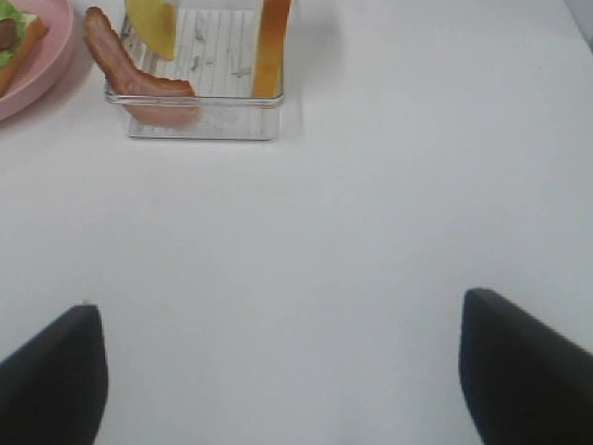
- Pixel column 561, row 407 and pixel column 520, row 237: distance, in millimetres?
- Close to 354 millimeters.
- Compared with pixel column 582, row 130, is pixel column 112, row 249 closer to the camera? (Y/N)
- Y
- What distance is there between pixel column 336, row 180 and pixel column 112, row 249, in millimetres?
- My estimate is 167 millimeters.
- What distance separates pixel column 561, row 407 from the camera, in millimetres?
- Looks like 87 millimeters.
- Which sits closer to the camera, pixel column 520, row 237 or pixel column 419, row 46, in this frame?
- Pixel column 520, row 237 is closer to the camera.
- need distance pixel column 419, row 46 to pixel column 582, row 130
Use millimetres.
- Roughly 154 millimeters in a straight line.
- Is pixel column 336, row 180 further away from the camera than pixel column 250, row 386? (Y/N)
- Y
